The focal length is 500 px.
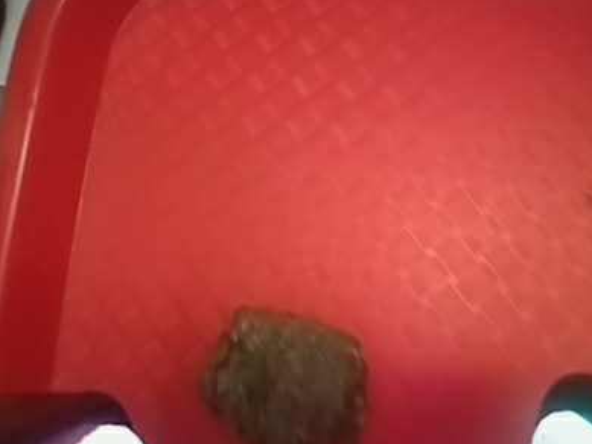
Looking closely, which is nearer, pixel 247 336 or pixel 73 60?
pixel 247 336

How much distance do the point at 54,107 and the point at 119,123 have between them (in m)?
0.017

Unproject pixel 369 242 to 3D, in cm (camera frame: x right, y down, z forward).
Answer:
(1.8, 0.5, 12.3)

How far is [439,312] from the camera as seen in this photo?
0.389 feet

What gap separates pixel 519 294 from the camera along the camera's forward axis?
4.58 inches

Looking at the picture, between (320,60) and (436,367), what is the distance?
3.27 inches

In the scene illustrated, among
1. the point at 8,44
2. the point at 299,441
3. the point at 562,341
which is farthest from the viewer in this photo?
the point at 8,44

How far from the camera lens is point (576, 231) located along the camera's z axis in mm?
116

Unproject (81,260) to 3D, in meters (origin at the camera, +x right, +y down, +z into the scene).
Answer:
(-0.057, 0.010, 0.135)

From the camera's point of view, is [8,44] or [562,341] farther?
[8,44]

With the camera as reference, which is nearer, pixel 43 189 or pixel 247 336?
pixel 247 336

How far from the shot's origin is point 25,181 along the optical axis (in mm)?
126

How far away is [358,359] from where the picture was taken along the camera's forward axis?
10.0 cm

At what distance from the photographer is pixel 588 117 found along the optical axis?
12.0 centimetres

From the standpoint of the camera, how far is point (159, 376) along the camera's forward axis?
0.127 m

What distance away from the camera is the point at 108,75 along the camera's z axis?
14.1 centimetres

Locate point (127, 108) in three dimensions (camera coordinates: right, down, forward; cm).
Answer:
(-4.6, -3.1, 13.9)

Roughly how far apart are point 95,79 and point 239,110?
0.042 meters

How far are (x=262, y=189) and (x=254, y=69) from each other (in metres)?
0.033

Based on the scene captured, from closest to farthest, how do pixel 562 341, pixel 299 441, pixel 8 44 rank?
pixel 299 441
pixel 562 341
pixel 8 44

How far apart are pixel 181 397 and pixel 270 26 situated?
3.92 inches

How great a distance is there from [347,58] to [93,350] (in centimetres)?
10.1

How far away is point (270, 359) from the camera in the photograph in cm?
9.7
